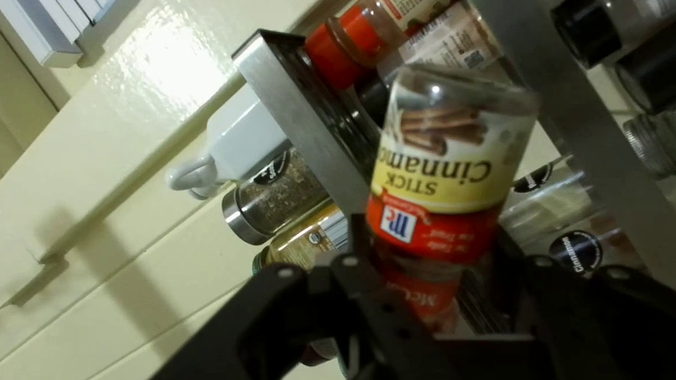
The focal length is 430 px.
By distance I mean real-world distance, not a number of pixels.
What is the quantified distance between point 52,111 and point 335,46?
1.469 feet

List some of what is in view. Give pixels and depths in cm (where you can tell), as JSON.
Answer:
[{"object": "white container", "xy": [248, 134], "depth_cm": 29.9}, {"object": "clear cinnamon-stick jar", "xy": [439, 169]}, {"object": "orange-red lid", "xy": [343, 47], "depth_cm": 27.5}]

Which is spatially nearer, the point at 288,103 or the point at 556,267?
the point at 556,267

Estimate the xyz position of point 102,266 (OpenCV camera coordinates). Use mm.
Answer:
(-255, 83, 464)

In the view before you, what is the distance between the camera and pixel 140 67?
0.362m

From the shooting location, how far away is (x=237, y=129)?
300 millimetres

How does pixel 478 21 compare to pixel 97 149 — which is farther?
pixel 97 149

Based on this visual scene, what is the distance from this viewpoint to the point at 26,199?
44.3 cm

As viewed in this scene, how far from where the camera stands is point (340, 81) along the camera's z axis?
28.9 centimetres

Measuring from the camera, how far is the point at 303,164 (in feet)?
0.885

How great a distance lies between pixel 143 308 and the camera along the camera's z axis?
18.29 inches

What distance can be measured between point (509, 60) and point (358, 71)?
0.101 m

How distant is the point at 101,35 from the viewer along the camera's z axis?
488mm

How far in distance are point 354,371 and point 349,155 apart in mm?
172

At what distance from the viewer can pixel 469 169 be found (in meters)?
0.121

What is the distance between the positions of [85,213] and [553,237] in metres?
0.420

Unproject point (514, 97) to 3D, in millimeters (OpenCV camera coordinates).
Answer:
(48, -25, 116)
